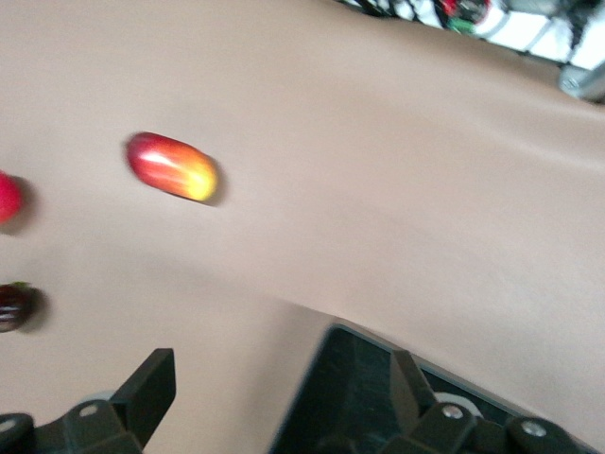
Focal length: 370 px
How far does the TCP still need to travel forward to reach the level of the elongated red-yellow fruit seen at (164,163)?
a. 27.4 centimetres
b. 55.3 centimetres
a.
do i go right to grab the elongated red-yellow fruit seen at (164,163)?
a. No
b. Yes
a.
